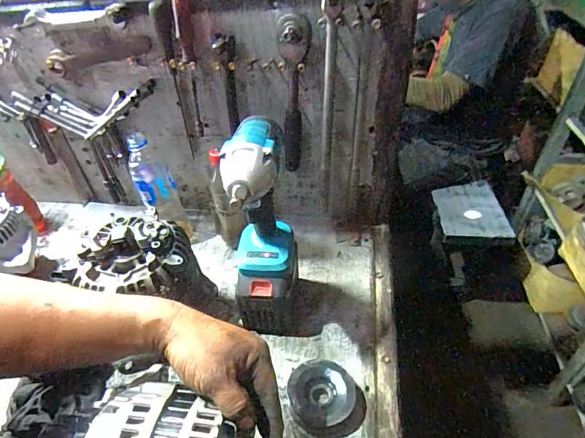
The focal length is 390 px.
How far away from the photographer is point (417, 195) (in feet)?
4.817

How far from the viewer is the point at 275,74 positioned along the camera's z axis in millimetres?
574

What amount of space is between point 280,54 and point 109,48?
0.265 m

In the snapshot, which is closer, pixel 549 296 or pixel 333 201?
pixel 333 201

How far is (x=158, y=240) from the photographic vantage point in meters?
0.482

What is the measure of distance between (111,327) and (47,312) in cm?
5.9

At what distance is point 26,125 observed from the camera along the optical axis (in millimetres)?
650

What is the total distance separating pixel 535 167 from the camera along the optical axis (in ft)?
4.924

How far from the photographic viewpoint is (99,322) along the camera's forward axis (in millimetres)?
357

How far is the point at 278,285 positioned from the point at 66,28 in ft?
1.582

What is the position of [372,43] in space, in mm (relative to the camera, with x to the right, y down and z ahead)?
(101, -227, 518)

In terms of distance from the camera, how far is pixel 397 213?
146.9 centimetres

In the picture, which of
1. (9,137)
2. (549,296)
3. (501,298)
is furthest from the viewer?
(501,298)

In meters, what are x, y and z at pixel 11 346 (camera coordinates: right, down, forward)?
(-0.252, 0.114, 0.332)

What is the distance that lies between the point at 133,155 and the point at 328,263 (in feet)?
1.189

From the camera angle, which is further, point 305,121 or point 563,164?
point 563,164

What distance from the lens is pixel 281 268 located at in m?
0.506

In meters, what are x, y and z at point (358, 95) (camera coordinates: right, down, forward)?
(0.095, -0.182, 0.588)

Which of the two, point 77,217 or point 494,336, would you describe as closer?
point 77,217

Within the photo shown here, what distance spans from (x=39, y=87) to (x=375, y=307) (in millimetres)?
650

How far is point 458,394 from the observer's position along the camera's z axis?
1.490 m

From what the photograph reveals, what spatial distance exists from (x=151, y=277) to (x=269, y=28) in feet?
1.175

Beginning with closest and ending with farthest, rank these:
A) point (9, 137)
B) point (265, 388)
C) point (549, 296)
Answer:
point (265, 388) < point (9, 137) < point (549, 296)
